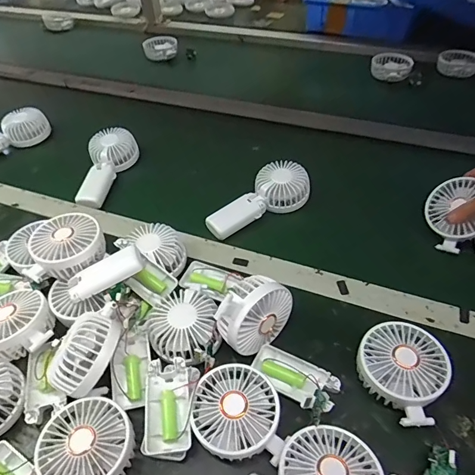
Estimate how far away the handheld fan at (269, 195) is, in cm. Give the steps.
Endpoints: (205, 219), (309, 177)
Real span ≈ 18.0 cm
Apparent span = √((309 - 205)² + (219 - 177)²) = 112 px
Focal length ≈ 390 px
Distance from the camera = focal length · real span / apparent span = 390 · 18.0 / 112 = 62.7 cm
